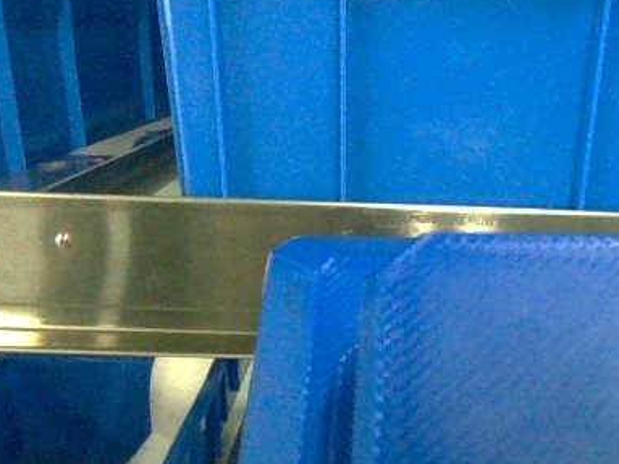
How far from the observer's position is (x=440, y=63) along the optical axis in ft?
1.119

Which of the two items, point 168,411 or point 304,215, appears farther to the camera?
point 168,411

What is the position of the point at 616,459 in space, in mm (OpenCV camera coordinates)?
(30, 23, 60)

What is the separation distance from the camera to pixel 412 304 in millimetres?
72

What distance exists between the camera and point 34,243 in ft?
1.187

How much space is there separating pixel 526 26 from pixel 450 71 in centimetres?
4.4

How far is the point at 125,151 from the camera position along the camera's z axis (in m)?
0.523

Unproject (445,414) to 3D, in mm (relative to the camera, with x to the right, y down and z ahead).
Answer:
(14, 19, 66)

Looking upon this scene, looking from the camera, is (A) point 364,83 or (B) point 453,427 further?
(A) point 364,83

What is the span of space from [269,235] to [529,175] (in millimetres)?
146

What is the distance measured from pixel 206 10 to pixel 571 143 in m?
0.200

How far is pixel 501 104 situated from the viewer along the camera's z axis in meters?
0.344

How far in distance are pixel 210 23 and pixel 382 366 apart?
0.997 ft

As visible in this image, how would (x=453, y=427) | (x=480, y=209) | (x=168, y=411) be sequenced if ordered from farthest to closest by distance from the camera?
(x=168, y=411), (x=480, y=209), (x=453, y=427)

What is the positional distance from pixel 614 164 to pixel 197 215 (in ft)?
0.742

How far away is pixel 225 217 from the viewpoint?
1.124ft

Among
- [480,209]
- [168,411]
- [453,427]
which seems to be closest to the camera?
[453,427]

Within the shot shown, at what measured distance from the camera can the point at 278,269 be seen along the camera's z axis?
0.265 ft

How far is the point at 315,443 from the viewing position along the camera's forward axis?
0.072m

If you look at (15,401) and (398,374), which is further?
(15,401)

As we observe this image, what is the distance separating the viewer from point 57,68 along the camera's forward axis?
51.4cm

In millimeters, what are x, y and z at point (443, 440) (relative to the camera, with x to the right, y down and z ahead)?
(14, 21, 64)

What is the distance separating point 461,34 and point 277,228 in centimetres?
13.6
